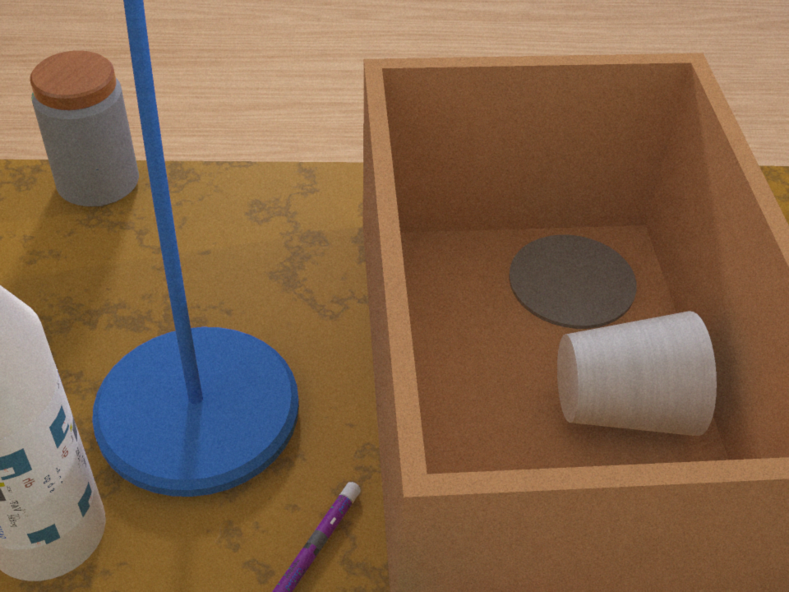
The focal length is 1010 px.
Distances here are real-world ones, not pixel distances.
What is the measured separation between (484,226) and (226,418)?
0.961 feet

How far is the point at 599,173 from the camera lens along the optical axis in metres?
0.840

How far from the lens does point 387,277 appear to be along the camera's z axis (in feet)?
1.974

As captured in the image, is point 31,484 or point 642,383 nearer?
point 31,484

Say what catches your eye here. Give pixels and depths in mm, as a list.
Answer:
- jar (85, 127): 822 mm

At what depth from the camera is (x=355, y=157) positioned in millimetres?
1900

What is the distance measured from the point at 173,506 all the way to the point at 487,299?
0.976 ft

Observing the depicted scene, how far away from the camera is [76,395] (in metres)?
0.747

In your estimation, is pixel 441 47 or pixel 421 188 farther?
pixel 441 47

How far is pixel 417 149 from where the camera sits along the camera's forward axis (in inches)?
31.79

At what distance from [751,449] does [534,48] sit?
5.304 ft

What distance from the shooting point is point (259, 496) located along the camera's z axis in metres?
0.693

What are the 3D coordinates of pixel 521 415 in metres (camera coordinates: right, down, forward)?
(0.093, 0.088, 0.742)

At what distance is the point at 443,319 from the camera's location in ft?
2.641

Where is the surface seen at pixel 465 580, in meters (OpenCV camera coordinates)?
(0.040, 0.159, 0.565)

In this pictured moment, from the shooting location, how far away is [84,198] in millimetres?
874

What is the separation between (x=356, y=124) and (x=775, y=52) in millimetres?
941

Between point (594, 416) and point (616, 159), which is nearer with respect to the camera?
point (594, 416)
